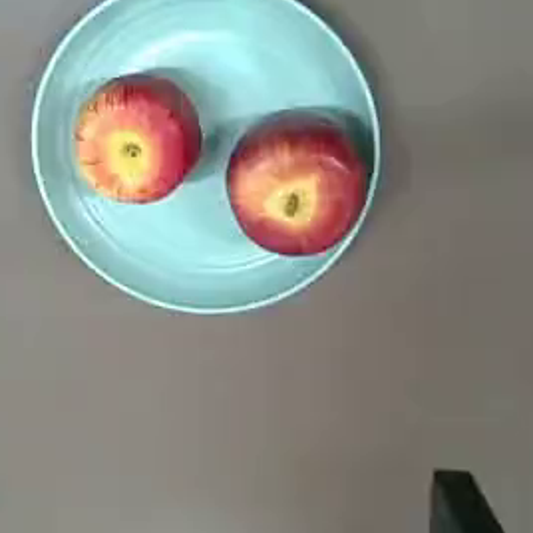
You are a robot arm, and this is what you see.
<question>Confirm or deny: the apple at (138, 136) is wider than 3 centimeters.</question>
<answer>Yes.</answer>
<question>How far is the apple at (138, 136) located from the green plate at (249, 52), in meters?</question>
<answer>Approx. 0.087 meters.</answer>
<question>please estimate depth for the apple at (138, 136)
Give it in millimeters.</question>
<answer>Approx. 400 millimeters.</answer>
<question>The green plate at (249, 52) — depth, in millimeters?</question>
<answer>Approx. 439 millimeters.</answer>
